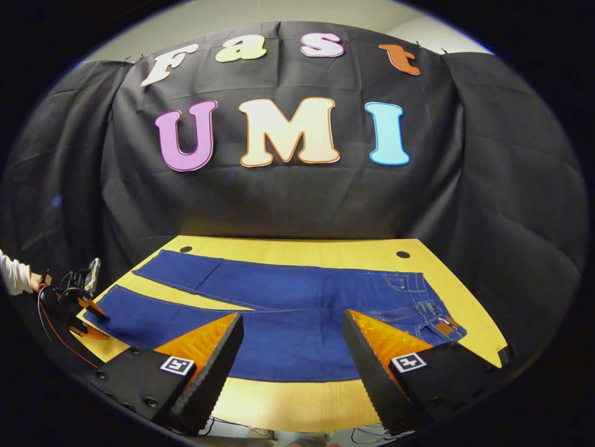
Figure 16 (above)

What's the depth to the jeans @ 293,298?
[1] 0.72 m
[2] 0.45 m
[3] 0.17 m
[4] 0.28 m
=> [2] 0.45 m
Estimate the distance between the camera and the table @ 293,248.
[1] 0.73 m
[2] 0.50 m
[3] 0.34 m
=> [1] 0.73 m
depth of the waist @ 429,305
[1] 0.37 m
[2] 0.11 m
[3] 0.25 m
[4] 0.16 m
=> [1] 0.37 m
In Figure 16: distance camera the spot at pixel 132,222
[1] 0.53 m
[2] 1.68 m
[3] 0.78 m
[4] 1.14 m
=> [3] 0.78 m
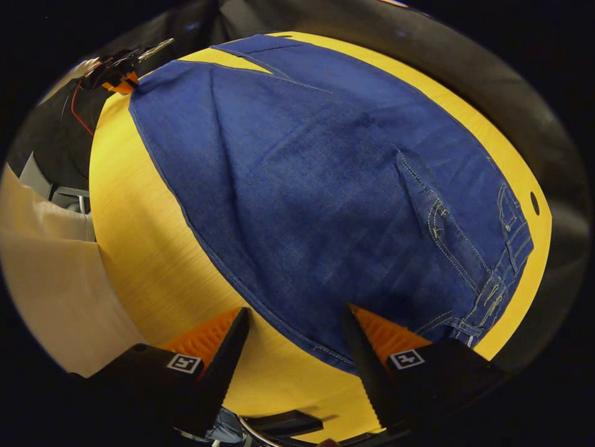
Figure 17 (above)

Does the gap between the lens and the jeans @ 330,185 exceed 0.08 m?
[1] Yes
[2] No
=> [1] Yes
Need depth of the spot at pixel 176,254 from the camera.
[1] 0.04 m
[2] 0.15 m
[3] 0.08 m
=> [2] 0.15 m
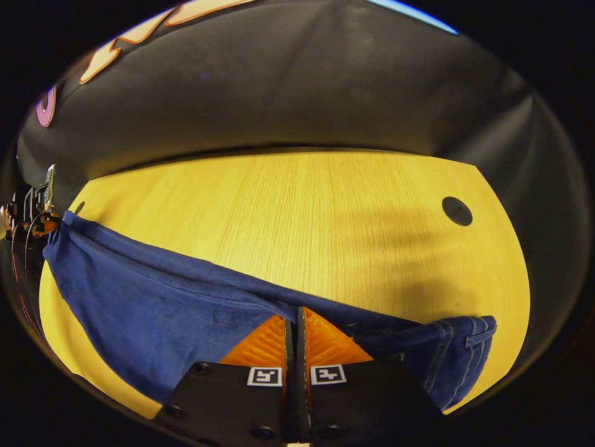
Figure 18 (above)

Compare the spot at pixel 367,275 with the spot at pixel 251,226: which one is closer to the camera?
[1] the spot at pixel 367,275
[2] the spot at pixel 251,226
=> [1] the spot at pixel 367,275
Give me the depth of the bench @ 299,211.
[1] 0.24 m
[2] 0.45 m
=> [1] 0.24 m
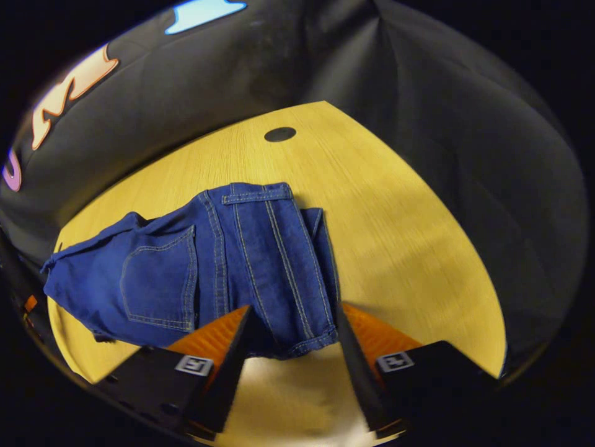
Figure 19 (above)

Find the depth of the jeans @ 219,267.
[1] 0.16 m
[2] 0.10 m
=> [1] 0.16 m
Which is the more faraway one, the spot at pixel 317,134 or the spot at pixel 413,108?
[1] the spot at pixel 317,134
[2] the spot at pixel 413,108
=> [2] the spot at pixel 413,108
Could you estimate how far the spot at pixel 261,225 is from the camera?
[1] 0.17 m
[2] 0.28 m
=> [1] 0.17 m
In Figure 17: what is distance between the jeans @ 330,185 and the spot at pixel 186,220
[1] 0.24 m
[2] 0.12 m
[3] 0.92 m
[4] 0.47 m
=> [2] 0.12 m
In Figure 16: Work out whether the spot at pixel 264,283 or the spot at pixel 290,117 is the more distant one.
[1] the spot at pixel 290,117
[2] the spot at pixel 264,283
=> [1] the spot at pixel 290,117
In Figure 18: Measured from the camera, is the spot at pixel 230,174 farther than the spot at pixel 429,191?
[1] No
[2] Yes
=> [2] Yes
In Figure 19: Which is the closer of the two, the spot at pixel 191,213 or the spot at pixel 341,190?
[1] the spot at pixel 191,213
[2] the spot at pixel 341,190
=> [1] the spot at pixel 191,213
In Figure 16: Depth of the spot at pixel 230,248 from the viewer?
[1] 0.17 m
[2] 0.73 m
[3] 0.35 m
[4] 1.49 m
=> [2] 0.73 m
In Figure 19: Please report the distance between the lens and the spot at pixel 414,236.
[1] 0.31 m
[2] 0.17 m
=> [2] 0.17 m
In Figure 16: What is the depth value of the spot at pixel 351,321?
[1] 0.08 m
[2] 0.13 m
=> [2] 0.13 m
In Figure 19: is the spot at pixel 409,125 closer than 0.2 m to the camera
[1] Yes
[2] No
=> [2] No
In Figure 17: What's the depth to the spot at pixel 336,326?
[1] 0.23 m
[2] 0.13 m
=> [2] 0.13 m
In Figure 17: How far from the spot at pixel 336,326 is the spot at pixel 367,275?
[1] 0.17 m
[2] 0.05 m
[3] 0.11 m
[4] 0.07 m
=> [2] 0.05 m
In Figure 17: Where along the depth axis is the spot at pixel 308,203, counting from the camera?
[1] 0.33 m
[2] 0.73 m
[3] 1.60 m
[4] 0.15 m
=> [4] 0.15 m
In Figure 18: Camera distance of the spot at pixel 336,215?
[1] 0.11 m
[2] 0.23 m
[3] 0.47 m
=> [2] 0.23 m
